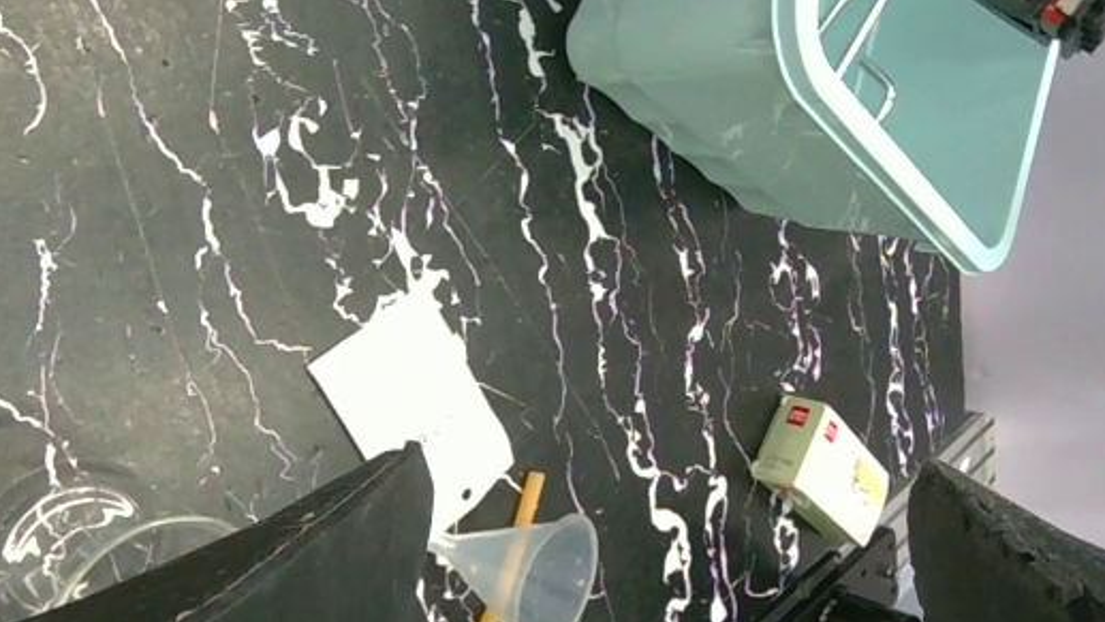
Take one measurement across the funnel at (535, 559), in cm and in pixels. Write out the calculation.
Actual span ≈ 5.4 cm
Opposite edges: (485, 602), (584, 517)
Span in the image = √((584 - 485)² + (602 - 517)²) = 130 px
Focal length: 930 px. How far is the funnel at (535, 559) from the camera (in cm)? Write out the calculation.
Distance from the camera = focal length × actual span / span in the image = 930 × 5.4 / 130 = 38.6 cm
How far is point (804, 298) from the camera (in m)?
0.588
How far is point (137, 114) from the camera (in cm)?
28.6
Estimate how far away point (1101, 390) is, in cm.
76.0
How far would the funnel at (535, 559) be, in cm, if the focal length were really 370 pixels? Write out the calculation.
Distance from the camera = focal length × actual span / span in the image = 370 × 5.4 / 130 = 15.4 cm
